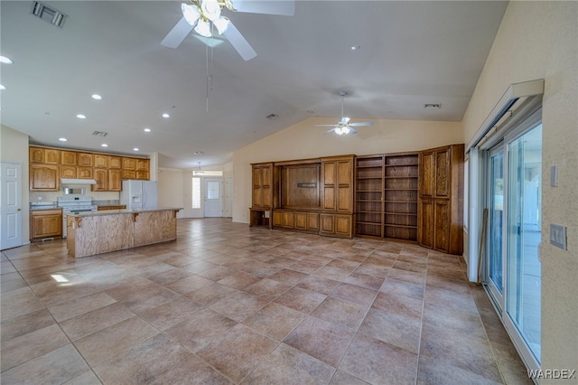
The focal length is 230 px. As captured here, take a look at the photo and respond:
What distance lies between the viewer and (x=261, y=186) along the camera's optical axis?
8.82 metres

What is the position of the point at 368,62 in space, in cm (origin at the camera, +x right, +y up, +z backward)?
(117, 191, -337)

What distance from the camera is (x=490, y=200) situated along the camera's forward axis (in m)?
3.41

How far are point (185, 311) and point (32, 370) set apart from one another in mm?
1198

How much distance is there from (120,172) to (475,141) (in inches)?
388

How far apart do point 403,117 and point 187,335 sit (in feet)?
20.8

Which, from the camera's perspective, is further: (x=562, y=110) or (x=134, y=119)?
(x=134, y=119)

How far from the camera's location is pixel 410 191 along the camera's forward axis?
629 cm

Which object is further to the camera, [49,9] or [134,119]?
[134,119]

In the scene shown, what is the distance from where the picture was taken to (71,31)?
117 inches

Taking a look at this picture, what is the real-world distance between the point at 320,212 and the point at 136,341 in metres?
5.75

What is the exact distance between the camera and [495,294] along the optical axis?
9.55 feet

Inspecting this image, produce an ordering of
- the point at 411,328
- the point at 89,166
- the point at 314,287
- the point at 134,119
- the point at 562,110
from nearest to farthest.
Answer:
the point at 562,110 → the point at 411,328 → the point at 314,287 → the point at 134,119 → the point at 89,166

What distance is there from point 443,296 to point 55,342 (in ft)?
14.3

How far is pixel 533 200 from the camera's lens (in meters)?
2.03

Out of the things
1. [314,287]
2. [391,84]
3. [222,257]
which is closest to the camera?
[314,287]

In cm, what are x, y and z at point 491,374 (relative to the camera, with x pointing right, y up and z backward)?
(158, -142, -178)

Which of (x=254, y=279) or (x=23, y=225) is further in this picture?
(x=23, y=225)

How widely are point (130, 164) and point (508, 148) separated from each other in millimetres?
10030

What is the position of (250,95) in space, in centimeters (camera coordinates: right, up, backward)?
(-90, 228, -537)

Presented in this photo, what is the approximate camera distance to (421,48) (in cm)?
283

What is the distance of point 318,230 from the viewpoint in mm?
7457

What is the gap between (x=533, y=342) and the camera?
1.93 meters
